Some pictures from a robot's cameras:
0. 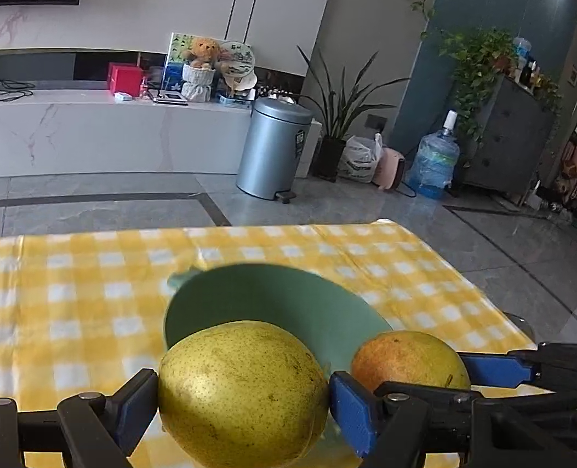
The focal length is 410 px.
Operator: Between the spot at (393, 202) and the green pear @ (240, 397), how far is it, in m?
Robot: 2.22 metres
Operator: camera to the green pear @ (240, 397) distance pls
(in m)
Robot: 0.12 metres
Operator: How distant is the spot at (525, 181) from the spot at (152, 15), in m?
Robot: 3.33 metres
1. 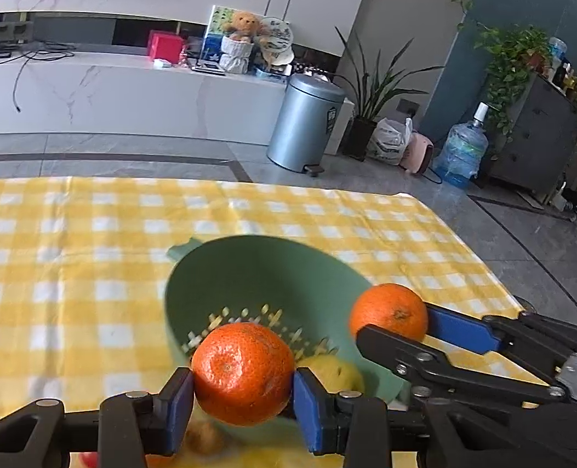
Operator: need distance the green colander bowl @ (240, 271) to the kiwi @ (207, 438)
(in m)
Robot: 0.16 metres
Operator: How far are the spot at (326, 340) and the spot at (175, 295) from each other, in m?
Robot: 0.16 metres
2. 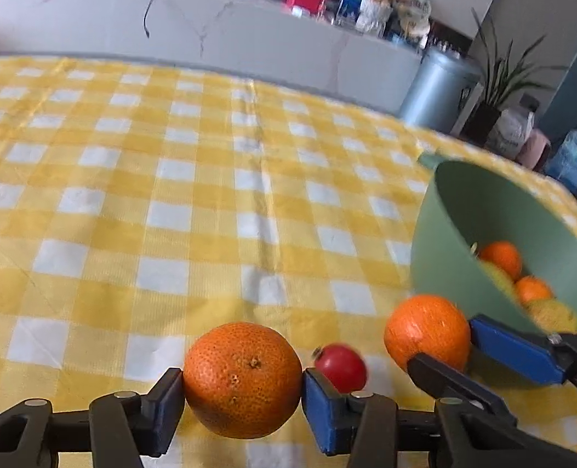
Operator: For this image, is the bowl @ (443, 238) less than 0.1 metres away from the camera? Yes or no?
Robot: no
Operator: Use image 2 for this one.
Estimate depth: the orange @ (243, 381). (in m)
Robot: 0.13 metres
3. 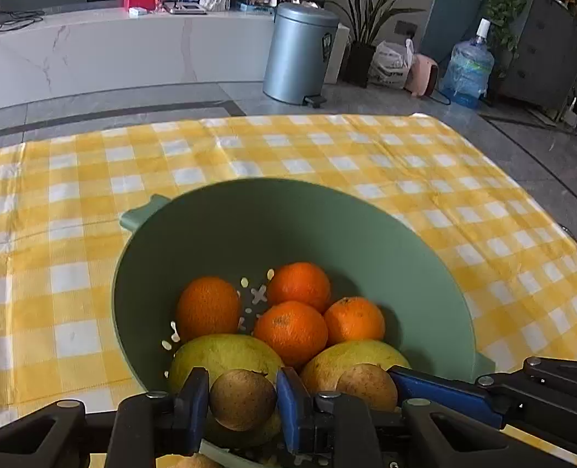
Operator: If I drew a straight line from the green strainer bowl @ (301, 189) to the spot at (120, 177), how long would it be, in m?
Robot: 0.20 metres
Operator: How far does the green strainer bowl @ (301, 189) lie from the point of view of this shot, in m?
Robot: 0.28 metres
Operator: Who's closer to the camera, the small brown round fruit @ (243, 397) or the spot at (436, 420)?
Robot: the spot at (436, 420)
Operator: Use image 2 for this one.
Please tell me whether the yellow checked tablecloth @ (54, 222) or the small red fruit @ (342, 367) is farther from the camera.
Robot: the yellow checked tablecloth
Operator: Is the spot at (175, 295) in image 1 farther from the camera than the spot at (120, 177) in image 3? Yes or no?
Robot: no
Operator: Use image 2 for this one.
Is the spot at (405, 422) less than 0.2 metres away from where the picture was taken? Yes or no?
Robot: yes
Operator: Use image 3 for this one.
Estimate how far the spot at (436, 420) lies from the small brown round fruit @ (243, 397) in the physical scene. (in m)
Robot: 0.07 metres
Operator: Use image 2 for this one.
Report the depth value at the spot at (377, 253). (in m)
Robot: 0.32 metres
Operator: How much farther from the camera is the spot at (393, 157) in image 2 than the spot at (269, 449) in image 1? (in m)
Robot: 0.18 metres
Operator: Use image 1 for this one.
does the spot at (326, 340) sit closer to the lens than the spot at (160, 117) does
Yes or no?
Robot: yes
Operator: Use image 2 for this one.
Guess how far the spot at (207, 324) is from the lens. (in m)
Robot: 0.22 metres
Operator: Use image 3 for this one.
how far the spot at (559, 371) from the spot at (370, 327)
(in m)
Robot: 0.13 metres
